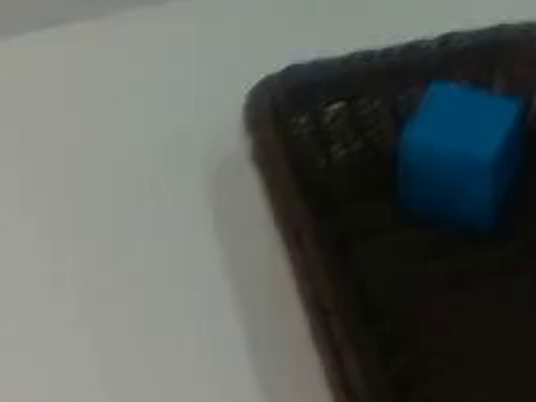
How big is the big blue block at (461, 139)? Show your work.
Actual span ~ 7.1 cm
Edges: (445, 223), (472, 88)
Apparent span = sqrt((472 - 445)**2 + (223 - 88)**2) = 138 px
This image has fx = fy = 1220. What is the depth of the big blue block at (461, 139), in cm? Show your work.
Distance = focal length * actual span / apparent span = 1220 * 7.1 / 138 = 62.8 cm
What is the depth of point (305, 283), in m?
0.541
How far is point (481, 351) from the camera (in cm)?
58.2
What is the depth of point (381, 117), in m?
0.667
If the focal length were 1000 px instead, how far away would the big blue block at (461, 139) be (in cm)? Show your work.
Distance = focal length * actual span / apparent span = 1000 * 7.1 / 138 = 51.4 cm
